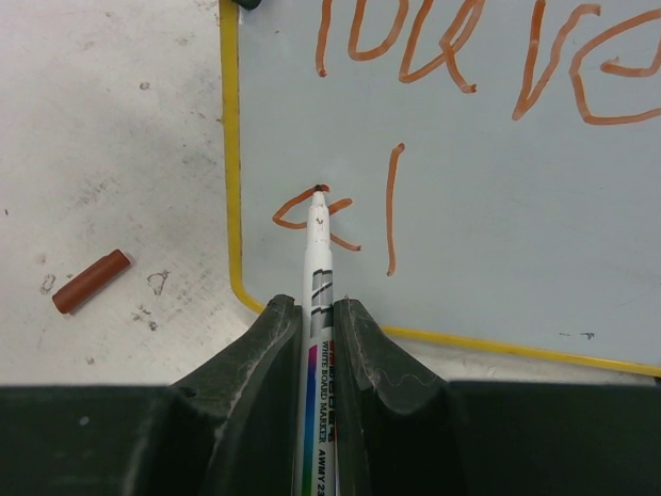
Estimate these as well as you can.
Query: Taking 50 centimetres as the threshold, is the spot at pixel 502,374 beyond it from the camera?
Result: No.
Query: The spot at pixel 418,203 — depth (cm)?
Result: Depth: 18.5 centimetres.
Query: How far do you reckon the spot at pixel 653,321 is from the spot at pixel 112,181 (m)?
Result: It comes to 0.296 metres.
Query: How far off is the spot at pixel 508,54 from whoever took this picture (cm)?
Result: 14.7 centimetres.
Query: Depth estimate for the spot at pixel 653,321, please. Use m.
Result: The depth is 0.205 metres.
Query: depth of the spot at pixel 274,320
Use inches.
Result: I'd estimate 4.5 inches.
